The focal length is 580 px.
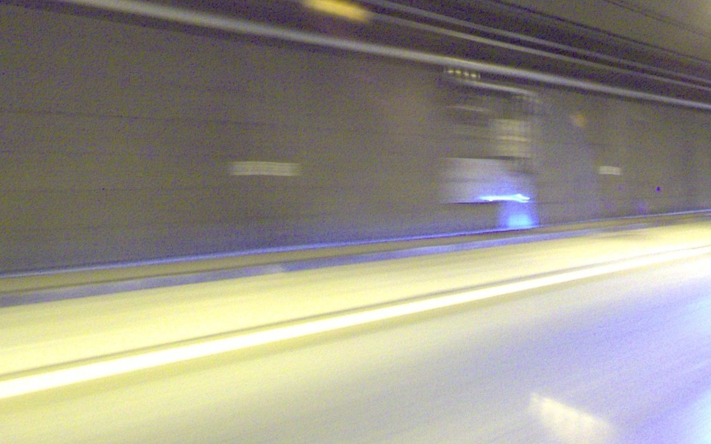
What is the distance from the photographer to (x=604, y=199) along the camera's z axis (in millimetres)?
15063

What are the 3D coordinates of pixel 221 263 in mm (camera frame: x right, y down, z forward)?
(-1840, 547, 8485)

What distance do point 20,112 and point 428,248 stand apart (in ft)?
20.5

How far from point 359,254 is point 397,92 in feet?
11.2

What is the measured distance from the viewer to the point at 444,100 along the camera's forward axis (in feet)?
38.3

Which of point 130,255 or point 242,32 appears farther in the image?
point 242,32

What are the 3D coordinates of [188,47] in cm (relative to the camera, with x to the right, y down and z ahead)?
(-245, -249, 876)

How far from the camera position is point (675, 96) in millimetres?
16501

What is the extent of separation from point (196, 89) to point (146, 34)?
98 centimetres

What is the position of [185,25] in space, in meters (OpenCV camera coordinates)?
(-2.49, -2.79, 8.71)

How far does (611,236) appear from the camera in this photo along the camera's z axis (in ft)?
39.9

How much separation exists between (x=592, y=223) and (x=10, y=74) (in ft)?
39.1

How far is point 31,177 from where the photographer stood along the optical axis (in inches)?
303

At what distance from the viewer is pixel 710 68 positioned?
18.3 metres

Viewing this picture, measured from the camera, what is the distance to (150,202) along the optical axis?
8541mm

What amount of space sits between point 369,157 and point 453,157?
6.78 ft

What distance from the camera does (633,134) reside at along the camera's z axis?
15842 mm

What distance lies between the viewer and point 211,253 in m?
9.07

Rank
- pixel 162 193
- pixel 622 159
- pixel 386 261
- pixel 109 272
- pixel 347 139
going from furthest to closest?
pixel 622 159, pixel 347 139, pixel 386 261, pixel 162 193, pixel 109 272

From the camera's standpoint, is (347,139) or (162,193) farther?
(347,139)

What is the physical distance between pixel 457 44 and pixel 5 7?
781cm

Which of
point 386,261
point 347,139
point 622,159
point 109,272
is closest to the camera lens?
point 109,272
